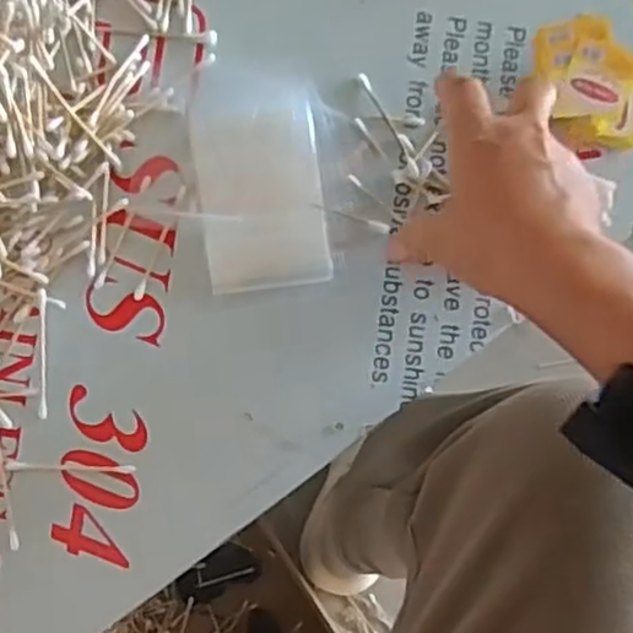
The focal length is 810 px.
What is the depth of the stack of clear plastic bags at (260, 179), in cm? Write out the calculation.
Edge pixels: (241, 67), (271, 289)
Physical size ≈ 12.9 cm
Size in pixels = √((271 - 241)² + (289 - 67)²) = 224 px
Depth = focal length · physical size / size in pixels = 810 · 12.9 / 224 = 46.6 cm
